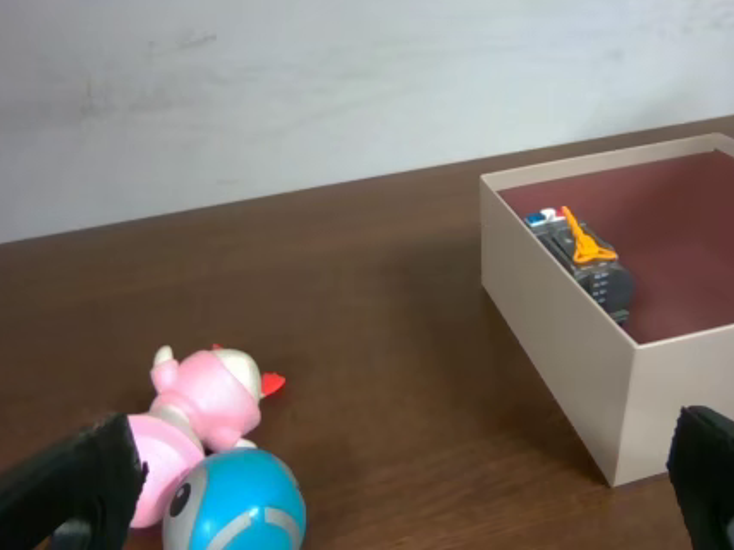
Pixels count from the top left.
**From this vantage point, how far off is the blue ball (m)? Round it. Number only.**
0.22

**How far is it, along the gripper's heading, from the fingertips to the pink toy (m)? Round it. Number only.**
0.17

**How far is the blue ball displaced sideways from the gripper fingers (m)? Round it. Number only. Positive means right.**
-0.07

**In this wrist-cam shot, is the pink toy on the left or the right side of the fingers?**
left

